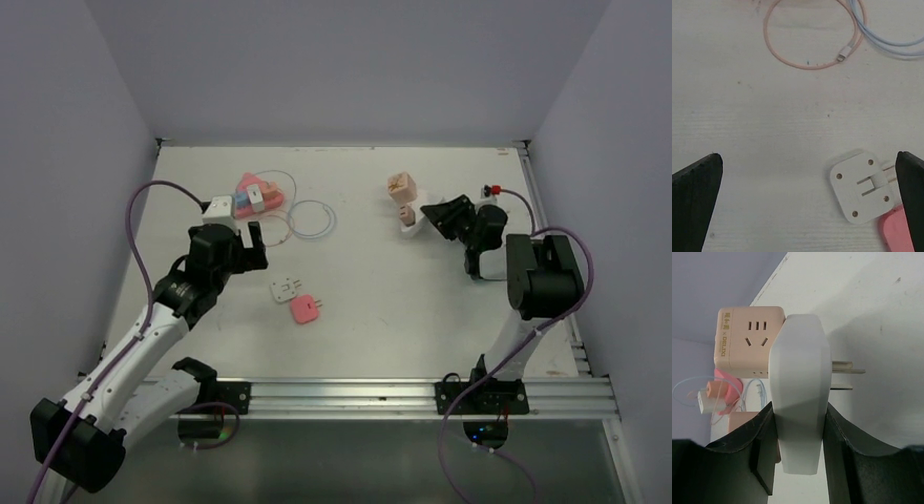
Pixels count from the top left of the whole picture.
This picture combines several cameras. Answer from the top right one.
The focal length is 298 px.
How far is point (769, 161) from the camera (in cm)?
30.4
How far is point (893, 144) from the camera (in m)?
0.327
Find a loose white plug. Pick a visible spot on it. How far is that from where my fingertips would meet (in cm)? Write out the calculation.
Where the fingertips would meet: pixel (809, 156), depth ≈ 14.8 cm
Loose white plug: pixel (863, 185), depth ≈ 29.8 cm
Ahead = object depth - fingertip depth = 29.8 - 14.8 = 15.0 cm
Right of the fingertips ≈ 4.6 cm
Down from the fingertips ≈ 5.4 cm
Total distance = sqrt(ahead^2 + right^2 + down^2) = sqrt(15.0^2 + 4.6^2 + 5.4^2) = 16.6 cm
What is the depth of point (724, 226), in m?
0.286
